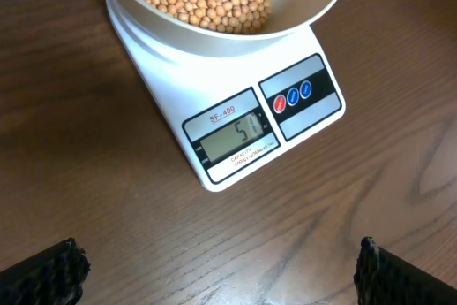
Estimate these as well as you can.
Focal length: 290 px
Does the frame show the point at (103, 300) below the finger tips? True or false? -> True.
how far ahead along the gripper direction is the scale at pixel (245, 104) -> Still 6.2 in.
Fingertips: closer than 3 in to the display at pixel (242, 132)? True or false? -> false
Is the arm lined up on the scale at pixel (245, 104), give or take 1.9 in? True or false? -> true
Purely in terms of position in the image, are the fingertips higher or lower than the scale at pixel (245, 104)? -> The fingertips are lower in the image.
